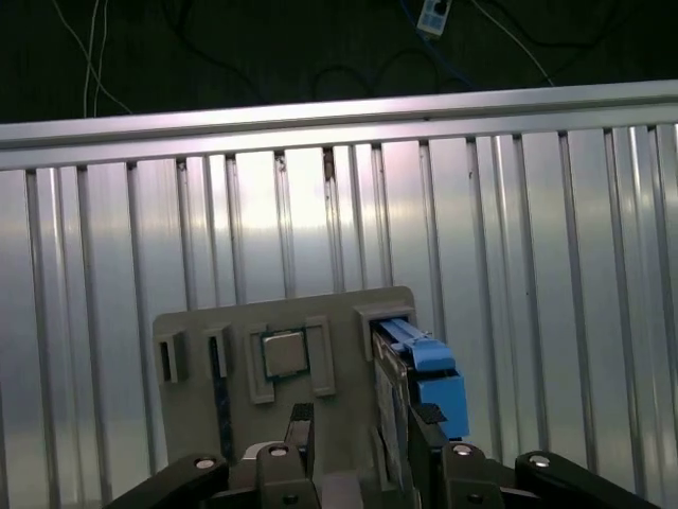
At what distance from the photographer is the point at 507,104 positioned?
350 millimetres

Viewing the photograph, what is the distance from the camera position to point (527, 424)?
0.347 metres

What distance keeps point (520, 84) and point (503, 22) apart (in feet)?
0.610

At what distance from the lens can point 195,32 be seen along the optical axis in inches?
45.89

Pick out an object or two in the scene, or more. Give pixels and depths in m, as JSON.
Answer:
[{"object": "processor chip", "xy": [284, 353], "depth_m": 0.322}, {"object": "disk", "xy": [423, 366], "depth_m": 0.181}]

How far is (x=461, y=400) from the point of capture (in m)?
0.184

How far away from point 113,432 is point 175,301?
115mm

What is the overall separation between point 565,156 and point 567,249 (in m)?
0.080

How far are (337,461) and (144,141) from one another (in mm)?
301

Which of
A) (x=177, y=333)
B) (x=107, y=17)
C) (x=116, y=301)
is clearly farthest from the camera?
(x=107, y=17)

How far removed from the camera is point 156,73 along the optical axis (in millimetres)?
1163

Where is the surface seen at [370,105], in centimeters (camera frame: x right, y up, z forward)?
(2.8, 12.7, 34.6)

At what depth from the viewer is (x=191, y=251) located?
34.2cm

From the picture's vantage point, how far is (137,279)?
0.339 metres

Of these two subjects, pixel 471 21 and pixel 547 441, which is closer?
pixel 547 441

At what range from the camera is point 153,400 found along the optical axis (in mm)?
336

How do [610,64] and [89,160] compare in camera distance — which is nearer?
[89,160]

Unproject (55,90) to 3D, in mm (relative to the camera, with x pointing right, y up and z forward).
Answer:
(-783, 470, 1158)
